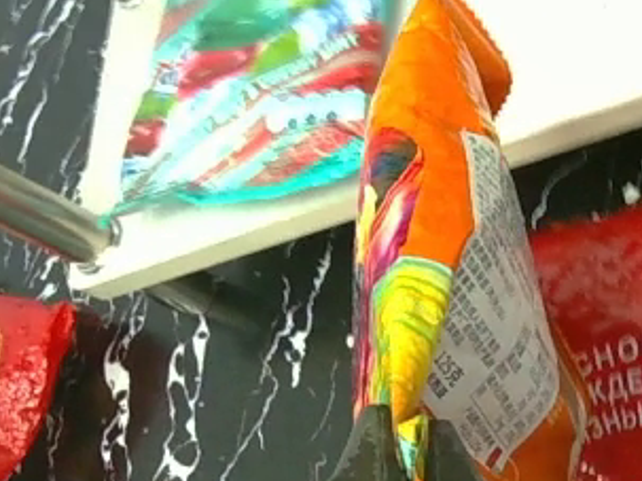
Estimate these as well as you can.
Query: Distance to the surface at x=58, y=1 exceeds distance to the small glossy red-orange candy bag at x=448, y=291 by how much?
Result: 553mm
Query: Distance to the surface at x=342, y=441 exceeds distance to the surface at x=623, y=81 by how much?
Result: 91mm
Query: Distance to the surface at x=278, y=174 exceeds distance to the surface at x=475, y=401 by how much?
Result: 177mm
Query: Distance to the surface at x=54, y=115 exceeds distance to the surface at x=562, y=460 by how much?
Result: 453mm
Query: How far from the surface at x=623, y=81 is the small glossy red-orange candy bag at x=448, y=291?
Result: 159mm
